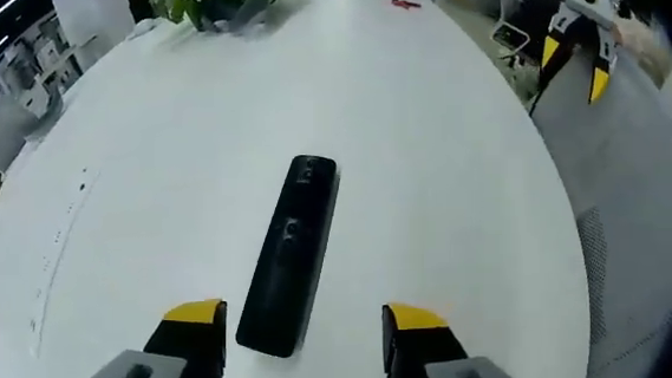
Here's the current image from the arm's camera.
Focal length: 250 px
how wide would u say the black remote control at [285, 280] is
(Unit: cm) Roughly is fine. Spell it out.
Four centimetres
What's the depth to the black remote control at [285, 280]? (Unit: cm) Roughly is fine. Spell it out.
Fifteen centimetres
